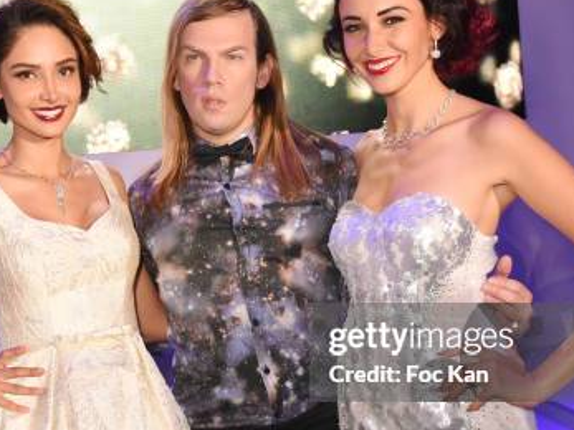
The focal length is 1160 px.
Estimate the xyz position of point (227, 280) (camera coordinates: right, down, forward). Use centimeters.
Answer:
(-12, 13, 237)

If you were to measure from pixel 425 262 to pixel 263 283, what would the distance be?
34 cm

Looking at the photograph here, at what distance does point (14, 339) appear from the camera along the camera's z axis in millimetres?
2340

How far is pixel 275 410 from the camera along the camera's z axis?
233cm

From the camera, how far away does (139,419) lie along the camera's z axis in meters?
2.26

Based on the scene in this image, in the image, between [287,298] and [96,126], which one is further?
[96,126]

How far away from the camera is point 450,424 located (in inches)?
88.9

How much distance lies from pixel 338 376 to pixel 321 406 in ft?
0.23

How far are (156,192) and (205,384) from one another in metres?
0.41

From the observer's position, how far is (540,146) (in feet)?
7.30

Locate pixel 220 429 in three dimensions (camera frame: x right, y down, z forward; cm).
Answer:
(-13, 43, 235)

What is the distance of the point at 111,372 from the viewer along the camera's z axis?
90.1 inches

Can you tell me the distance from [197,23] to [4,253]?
2.07 ft

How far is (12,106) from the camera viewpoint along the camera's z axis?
2.44 m

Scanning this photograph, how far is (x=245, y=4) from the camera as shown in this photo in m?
2.51

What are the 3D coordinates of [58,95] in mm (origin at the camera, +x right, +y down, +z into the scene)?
(-479, -252, 2423)

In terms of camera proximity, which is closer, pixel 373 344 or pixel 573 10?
pixel 373 344

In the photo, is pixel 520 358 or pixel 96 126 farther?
pixel 96 126

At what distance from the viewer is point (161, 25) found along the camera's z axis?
590cm

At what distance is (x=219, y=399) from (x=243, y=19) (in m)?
0.80

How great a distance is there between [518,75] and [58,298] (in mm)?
4787
